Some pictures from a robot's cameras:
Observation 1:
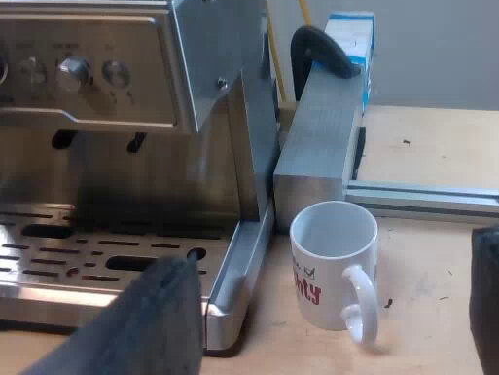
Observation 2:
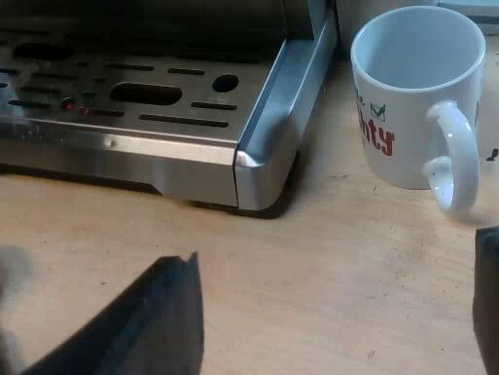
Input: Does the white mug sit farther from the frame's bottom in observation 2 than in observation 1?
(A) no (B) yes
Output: (B) yes
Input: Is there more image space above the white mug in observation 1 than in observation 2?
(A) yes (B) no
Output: (A) yes
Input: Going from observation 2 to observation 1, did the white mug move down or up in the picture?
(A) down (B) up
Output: (A) down
